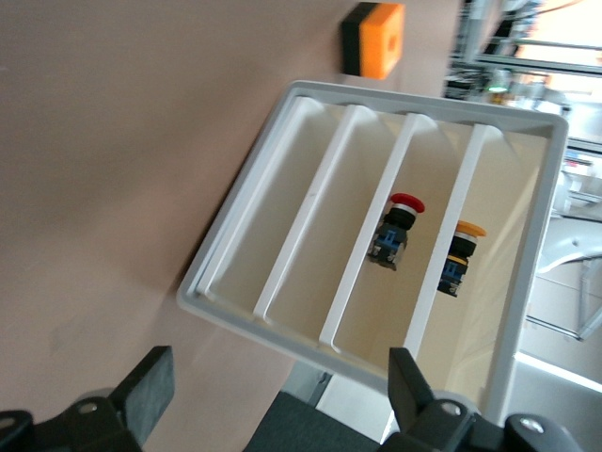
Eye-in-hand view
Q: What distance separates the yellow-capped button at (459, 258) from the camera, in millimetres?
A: 371 millimetres.
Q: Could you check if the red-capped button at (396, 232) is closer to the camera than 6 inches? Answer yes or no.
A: No.
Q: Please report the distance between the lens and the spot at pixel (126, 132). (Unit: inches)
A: 10.4 inches.
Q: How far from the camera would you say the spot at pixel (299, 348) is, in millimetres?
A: 304 millimetres.
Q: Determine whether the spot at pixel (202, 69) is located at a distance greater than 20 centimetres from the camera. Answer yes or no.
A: Yes.
